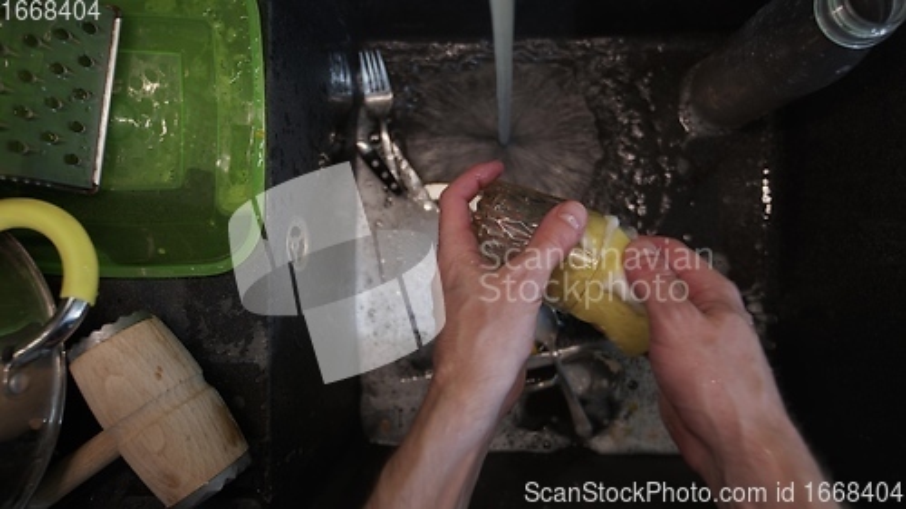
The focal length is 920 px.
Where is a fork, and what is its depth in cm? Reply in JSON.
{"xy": [379, 100], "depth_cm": 84.4}
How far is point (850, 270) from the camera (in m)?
0.734
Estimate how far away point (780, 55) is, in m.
0.721
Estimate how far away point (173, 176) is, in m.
0.693
